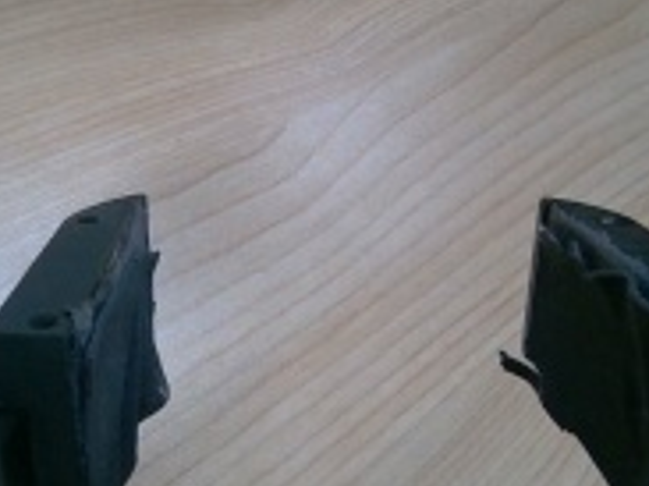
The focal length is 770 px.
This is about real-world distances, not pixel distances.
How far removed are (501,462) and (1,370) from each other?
14.6 cm

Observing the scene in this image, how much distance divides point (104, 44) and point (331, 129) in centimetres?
6.3

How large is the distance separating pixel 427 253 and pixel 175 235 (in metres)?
0.07

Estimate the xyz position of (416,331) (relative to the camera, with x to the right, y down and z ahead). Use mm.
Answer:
(22, 22, 194)

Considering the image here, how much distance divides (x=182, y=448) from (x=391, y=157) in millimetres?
99

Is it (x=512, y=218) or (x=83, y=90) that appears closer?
(x=83, y=90)

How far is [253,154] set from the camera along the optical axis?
195 millimetres

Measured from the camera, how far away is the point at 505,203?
0.22 m

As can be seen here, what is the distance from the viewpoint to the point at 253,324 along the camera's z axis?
0.18 metres

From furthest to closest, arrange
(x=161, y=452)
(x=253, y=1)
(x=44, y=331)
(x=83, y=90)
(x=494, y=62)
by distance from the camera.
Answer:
1. (x=494, y=62)
2. (x=253, y=1)
3. (x=83, y=90)
4. (x=161, y=452)
5. (x=44, y=331)

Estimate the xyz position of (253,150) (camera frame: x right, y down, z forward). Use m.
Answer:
(-0.018, -0.023, 0.196)

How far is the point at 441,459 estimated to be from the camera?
182 millimetres

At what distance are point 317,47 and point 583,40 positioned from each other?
104 millimetres

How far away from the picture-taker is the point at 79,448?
2.85 inches

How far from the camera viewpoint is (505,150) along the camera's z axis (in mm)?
232

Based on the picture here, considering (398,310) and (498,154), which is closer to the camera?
(398,310)

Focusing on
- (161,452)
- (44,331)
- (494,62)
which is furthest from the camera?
(494,62)

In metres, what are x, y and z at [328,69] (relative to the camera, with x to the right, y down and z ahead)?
(0.001, -0.049, 0.217)

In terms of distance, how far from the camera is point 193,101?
0.637 feet

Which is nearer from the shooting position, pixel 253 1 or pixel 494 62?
pixel 253 1

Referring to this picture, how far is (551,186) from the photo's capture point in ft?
0.77

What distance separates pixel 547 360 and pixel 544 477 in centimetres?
10.3

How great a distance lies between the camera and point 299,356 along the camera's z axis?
17.8 centimetres
